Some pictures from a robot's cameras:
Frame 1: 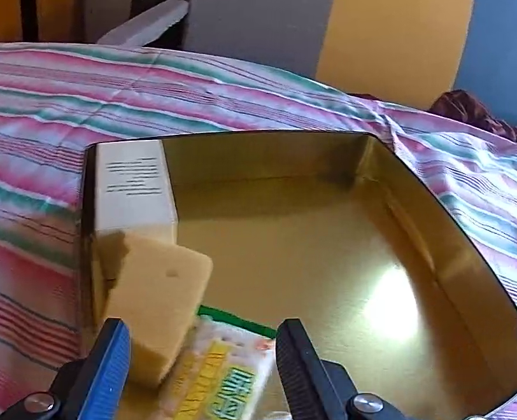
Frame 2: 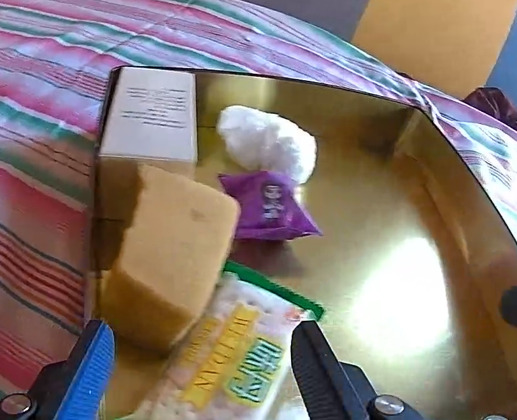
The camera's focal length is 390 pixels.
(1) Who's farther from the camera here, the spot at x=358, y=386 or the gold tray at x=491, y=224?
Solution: gold tray at x=491, y=224
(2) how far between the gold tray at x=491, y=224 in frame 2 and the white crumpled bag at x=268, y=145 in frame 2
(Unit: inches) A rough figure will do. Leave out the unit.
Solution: 7
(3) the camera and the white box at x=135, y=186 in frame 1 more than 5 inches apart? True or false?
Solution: true
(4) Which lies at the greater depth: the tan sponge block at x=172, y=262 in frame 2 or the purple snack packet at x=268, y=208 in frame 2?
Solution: purple snack packet
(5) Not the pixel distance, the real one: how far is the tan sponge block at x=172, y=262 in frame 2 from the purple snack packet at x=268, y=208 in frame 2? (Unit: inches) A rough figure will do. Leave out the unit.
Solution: 3
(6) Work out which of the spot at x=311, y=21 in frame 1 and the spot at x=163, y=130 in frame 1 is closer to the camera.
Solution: spot at x=163, y=130 in frame 1
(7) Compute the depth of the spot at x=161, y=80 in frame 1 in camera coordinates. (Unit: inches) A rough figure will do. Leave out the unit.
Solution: 20
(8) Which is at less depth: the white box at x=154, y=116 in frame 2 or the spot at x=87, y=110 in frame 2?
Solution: white box at x=154, y=116 in frame 2
